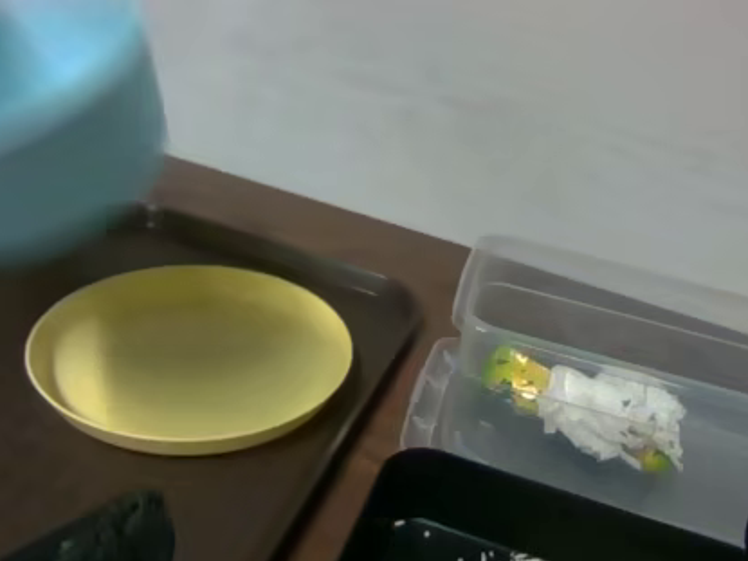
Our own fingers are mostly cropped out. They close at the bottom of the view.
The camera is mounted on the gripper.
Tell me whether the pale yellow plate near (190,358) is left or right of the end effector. Left
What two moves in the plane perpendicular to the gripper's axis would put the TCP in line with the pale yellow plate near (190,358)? 16.5cm to the left; 10.5cm down
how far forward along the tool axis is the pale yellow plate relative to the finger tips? 25.5cm
